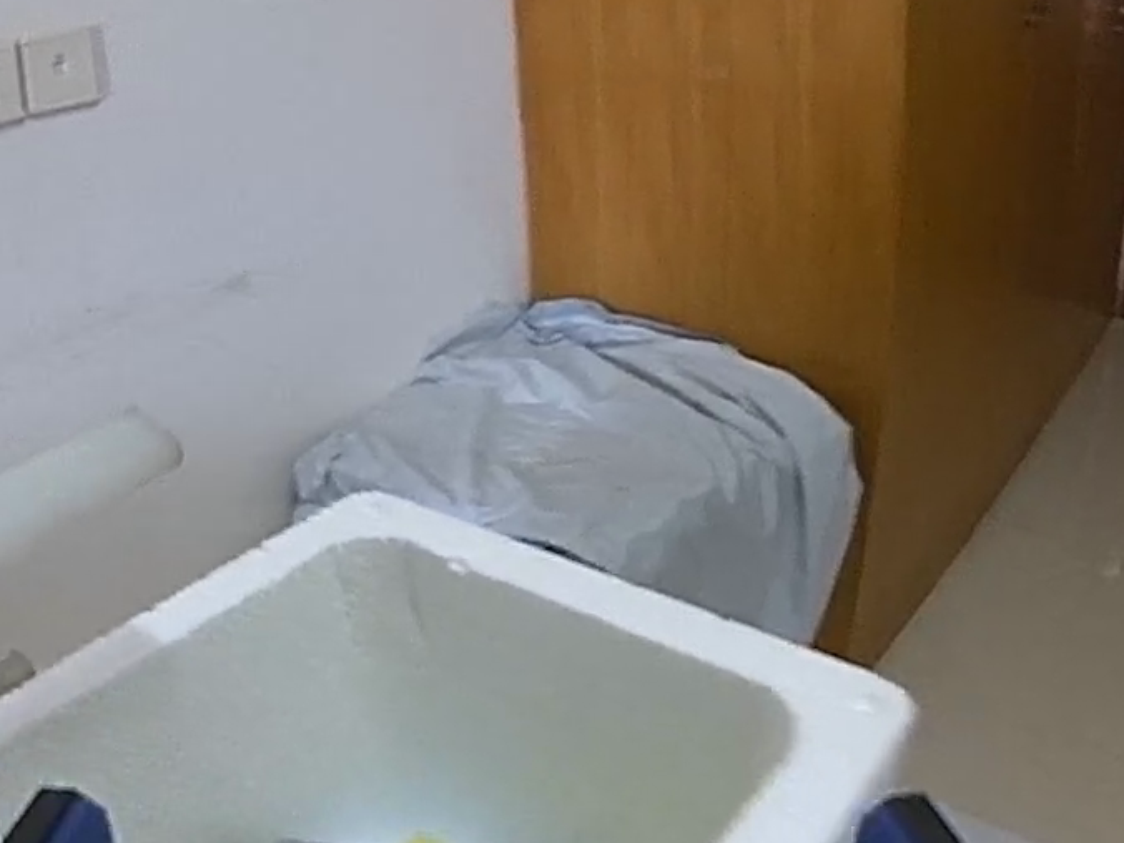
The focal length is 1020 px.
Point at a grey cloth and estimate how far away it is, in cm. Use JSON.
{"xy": [622, 444], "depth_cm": 120.6}
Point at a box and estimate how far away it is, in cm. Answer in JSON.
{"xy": [381, 677], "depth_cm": 30.8}
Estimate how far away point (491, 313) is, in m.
1.523
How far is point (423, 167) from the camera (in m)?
1.330
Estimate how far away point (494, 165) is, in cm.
143.1
